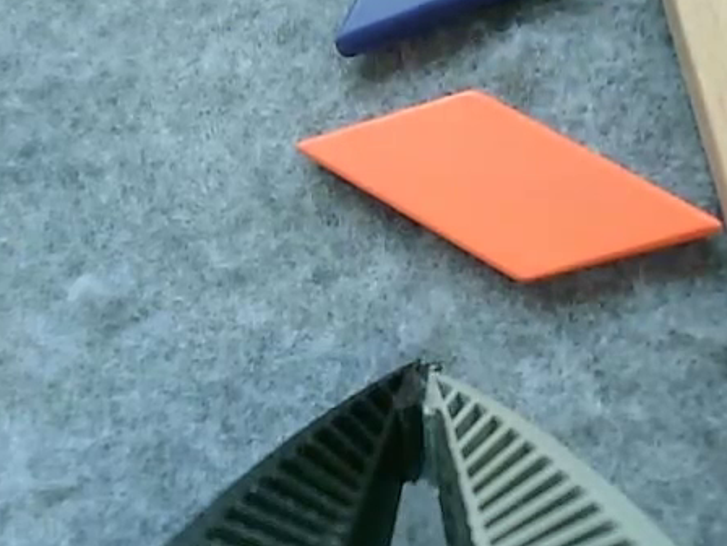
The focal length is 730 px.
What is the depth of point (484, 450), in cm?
10.3
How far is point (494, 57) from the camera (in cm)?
13.5
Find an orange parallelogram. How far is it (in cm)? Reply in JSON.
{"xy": [544, 208], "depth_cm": 12.3}
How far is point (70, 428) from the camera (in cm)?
14.5
